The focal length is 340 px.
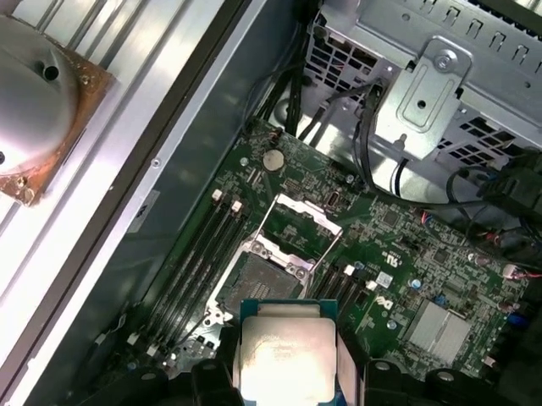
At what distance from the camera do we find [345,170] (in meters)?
0.318

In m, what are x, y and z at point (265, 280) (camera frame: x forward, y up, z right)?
(0.308, -0.068, -0.003)

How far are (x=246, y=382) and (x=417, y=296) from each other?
219 millimetres

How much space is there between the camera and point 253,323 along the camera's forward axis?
15.2 centimetres

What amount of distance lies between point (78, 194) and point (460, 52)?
36.0 cm

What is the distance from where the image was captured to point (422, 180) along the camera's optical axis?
331mm

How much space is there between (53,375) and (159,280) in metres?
0.113

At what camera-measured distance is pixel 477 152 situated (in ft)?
0.962

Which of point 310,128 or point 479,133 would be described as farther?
point 310,128

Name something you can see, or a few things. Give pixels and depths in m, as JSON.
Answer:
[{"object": "cpu cover", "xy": [327, 222], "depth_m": 0.268}]

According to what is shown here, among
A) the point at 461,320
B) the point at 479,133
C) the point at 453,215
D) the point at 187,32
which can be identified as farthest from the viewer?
the point at 187,32

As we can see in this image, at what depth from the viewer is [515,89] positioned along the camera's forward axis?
0.239 meters

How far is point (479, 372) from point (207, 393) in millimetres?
319

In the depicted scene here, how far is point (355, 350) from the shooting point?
0.126 m

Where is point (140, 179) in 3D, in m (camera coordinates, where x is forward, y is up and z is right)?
(0.166, 0.013, -0.064)

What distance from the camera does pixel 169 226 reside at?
276 millimetres

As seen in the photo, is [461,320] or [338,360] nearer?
[338,360]

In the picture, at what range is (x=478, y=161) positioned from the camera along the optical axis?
30.8 centimetres
